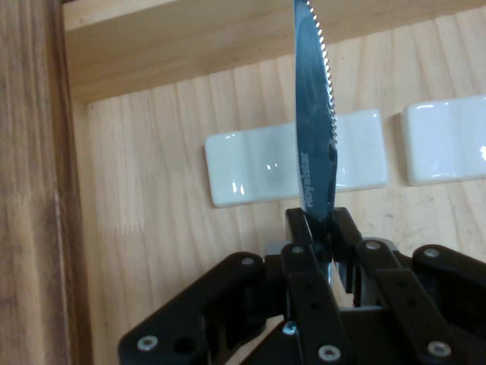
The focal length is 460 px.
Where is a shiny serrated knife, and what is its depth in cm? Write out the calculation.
Pixel: (314, 106)
Opposite edges: (296, 112), (333, 110)
Size in the image = √((333 - 296)² + (112 - 110)²) = 37 px
Actual size ≈ 1.5 cm
Depth = focal length · actual size / size in the image = 460 · 1.5 / 37 = 18.6 cm
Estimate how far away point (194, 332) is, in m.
0.109
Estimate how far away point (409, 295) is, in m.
0.112
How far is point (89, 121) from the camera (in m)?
0.312
